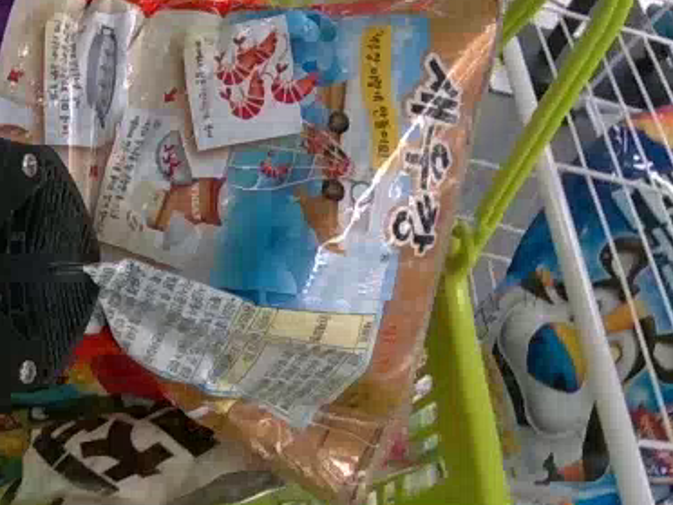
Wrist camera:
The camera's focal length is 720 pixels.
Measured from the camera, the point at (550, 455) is 501 millimetres away.
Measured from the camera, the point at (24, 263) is 152 millimetres away.
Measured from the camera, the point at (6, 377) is 143 millimetres away.
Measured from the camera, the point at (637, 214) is 494 millimetres away.
